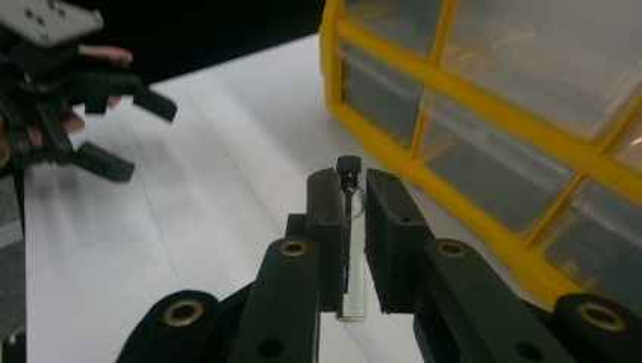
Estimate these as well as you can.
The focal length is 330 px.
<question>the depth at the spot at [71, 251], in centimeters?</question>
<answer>28.5 cm</answer>
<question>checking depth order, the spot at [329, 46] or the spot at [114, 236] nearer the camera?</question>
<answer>The spot at [114, 236]</answer>
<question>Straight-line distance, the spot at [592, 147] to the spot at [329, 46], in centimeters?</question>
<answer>24.9 cm</answer>
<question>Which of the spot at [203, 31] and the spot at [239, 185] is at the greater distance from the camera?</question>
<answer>The spot at [203, 31]</answer>
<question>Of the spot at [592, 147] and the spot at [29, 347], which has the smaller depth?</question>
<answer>The spot at [592, 147]</answer>
